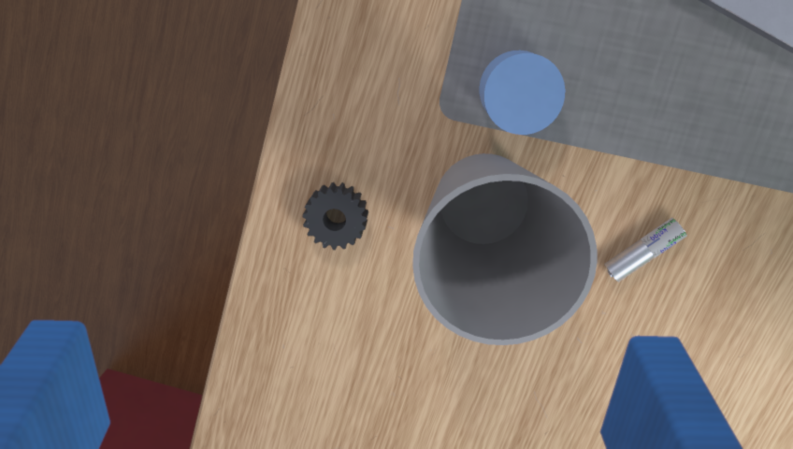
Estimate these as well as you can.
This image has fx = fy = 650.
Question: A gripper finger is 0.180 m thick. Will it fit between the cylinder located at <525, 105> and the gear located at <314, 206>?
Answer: nope

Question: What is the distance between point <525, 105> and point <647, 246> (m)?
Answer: 0.122 m

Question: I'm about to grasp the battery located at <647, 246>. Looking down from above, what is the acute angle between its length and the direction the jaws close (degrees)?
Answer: 42°

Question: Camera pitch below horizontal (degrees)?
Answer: 72°

